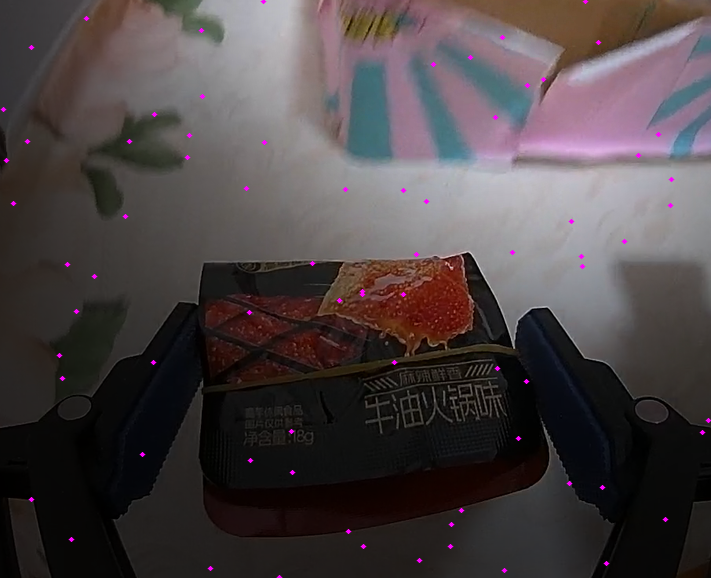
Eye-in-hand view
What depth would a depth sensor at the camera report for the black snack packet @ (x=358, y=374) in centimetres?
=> About 10.2 cm.
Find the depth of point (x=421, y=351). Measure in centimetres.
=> About 10.5 cm.
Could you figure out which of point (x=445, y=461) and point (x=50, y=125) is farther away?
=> Point (x=50, y=125).
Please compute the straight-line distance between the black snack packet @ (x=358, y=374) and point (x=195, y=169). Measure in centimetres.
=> About 17.4 cm.
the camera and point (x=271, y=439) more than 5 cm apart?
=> Yes.
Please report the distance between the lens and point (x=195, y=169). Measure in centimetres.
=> About 23.3 cm.
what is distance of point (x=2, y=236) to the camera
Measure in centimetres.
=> About 20.1 cm.
